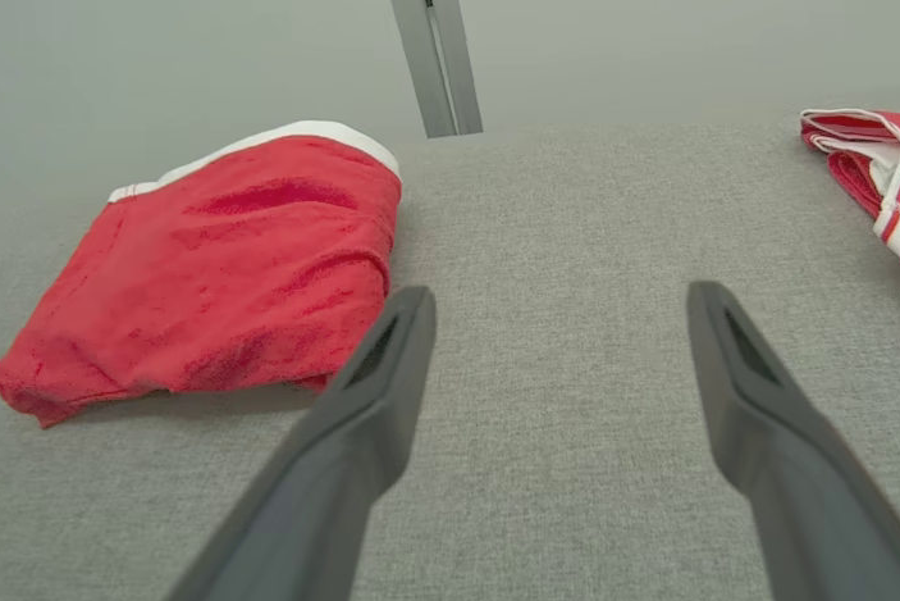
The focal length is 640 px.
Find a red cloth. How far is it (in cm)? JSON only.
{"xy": [215, 292], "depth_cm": 26.5}
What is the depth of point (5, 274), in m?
0.389
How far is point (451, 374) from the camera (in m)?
0.262
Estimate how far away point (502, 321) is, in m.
0.284
